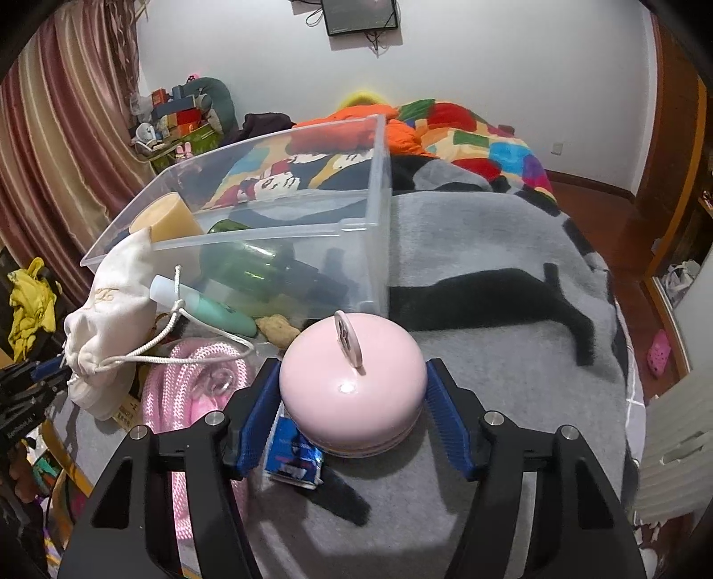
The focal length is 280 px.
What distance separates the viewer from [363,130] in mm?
205

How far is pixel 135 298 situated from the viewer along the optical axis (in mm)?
113

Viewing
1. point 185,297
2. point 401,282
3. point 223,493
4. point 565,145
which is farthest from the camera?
point 565,145

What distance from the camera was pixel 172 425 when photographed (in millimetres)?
111

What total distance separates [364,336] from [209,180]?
0.26 meters

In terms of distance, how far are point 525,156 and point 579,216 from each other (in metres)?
1.16

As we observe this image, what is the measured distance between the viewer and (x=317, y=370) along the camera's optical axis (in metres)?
0.10

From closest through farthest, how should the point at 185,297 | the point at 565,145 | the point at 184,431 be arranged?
the point at 184,431 → the point at 185,297 → the point at 565,145

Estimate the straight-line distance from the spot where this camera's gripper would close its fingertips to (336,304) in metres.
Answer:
0.04

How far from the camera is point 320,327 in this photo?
11.1cm

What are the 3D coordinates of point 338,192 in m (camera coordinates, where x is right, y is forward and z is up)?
(-0.012, 0.258, 0.101)

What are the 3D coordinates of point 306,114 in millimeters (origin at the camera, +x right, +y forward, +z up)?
(-288, 1482, 1167)

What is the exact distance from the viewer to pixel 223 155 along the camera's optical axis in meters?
0.23

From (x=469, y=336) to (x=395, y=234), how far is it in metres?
0.10

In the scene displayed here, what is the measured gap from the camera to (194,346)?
137 mm

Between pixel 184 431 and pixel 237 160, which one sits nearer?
pixel 184 431

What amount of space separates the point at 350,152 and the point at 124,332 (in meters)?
0.22

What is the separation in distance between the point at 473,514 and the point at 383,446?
5.6cm

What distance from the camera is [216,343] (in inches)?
5.30

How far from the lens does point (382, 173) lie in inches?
4.99

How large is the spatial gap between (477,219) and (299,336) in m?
0.17

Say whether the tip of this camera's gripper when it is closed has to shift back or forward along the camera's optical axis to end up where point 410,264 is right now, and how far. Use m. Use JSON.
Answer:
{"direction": "forward", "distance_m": 0.060}

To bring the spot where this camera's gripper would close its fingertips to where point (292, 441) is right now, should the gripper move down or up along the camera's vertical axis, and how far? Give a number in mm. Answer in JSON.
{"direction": "down", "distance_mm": 30}

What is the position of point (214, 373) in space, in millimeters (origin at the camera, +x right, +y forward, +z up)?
(-73, 129, -41)

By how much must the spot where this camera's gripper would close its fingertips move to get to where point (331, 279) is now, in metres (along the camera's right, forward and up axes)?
(-0.011, 0.003, 0.044)

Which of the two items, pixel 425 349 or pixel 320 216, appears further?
pixel 320 216

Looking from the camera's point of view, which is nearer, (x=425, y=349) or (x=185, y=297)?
(x=185, y=297)
